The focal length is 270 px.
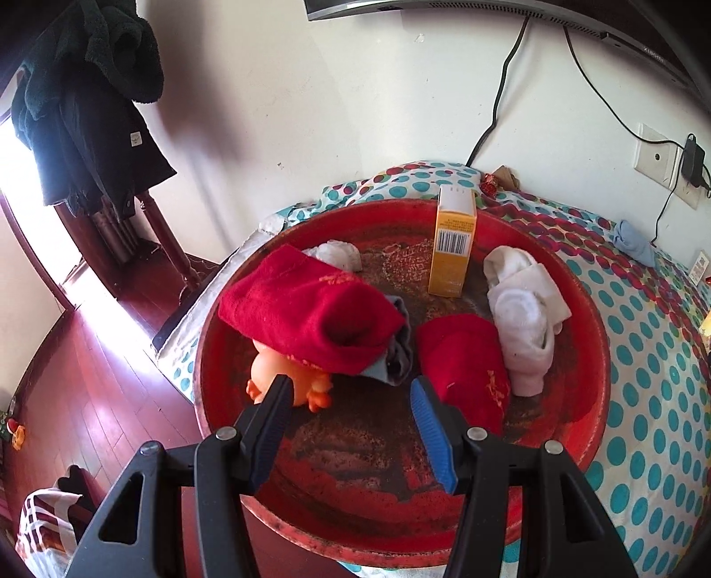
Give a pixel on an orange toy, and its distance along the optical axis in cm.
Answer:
(268, 368), 16.3 cm

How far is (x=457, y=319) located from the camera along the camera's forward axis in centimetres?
17.2

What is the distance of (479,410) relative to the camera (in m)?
0.112

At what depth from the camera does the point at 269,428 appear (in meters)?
0.082

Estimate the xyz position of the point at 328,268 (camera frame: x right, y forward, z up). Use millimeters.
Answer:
(-14, 173, 25)

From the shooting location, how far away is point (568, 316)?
0.161 metres

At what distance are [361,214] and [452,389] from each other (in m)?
0.230

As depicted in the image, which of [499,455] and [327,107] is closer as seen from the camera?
[499,455]

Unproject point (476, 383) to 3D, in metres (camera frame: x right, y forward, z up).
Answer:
(0.061, 0.120, -0.037)

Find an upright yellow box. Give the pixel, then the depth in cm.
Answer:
(453,249), 19.6 cm

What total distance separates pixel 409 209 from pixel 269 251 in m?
0.161

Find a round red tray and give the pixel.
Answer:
(591, 365)

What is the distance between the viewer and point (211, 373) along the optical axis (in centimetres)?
18.2

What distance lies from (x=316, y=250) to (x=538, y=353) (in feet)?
0.622

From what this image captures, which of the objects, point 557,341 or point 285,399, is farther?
point 557,341

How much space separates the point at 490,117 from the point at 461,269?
31.4 cm

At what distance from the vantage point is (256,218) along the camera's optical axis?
81.2 cm

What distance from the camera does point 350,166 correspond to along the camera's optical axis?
20.39 inches

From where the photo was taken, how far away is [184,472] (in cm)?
5.9

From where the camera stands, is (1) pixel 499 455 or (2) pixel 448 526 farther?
(2) pixel 448 526

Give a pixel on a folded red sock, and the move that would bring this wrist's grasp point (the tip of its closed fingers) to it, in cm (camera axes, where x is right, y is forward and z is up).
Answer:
[462, 360], offset (6.0, 0.4, 0.6)
